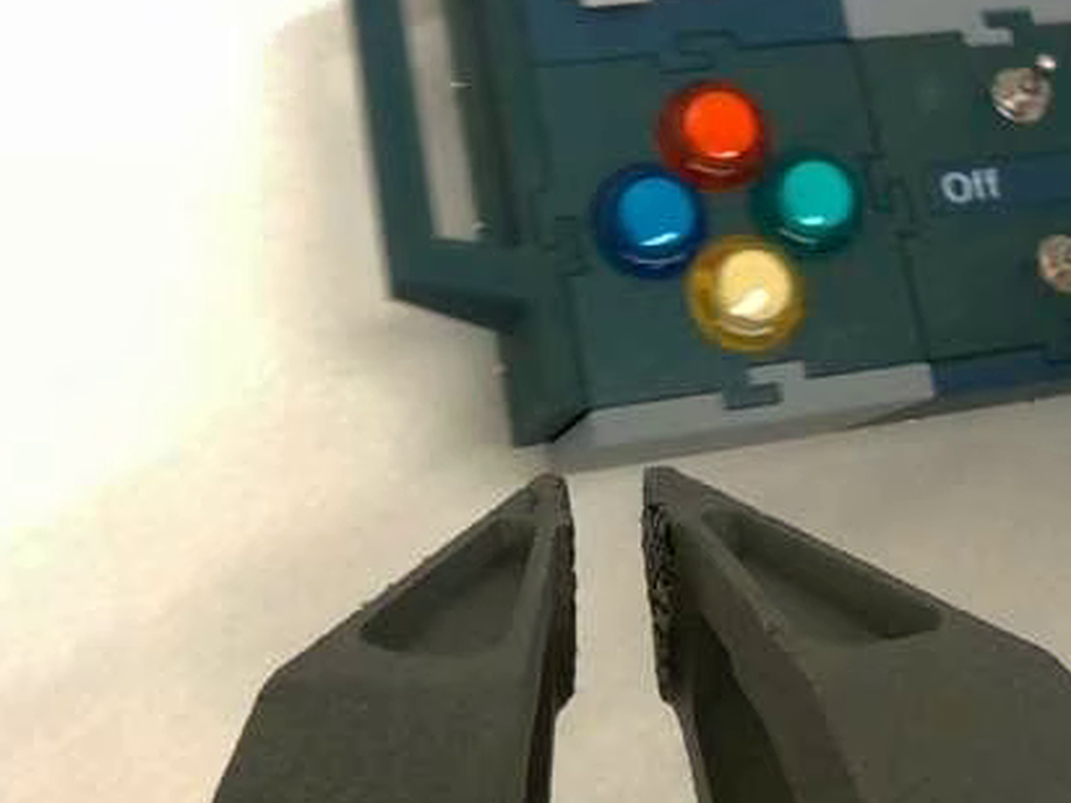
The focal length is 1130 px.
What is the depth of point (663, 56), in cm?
32.8
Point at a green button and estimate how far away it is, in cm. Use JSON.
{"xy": [811, 202], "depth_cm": 31.5}
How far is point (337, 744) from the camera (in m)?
0.075
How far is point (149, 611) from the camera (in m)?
0.352
